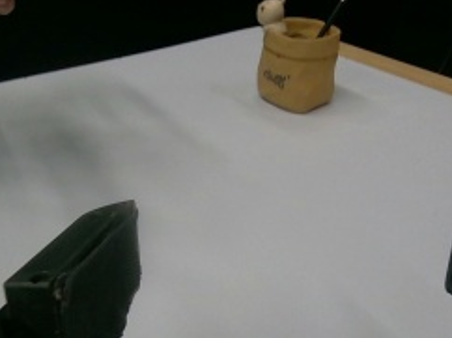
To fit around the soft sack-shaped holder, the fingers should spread 7.7 centimeters.
